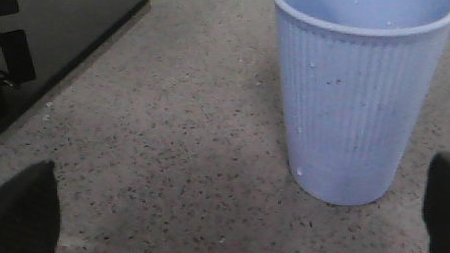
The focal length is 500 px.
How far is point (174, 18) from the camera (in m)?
0.441
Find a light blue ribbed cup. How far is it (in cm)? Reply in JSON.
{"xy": [364, 80], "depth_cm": 19.9}
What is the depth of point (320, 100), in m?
0.213
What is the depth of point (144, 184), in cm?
26.6
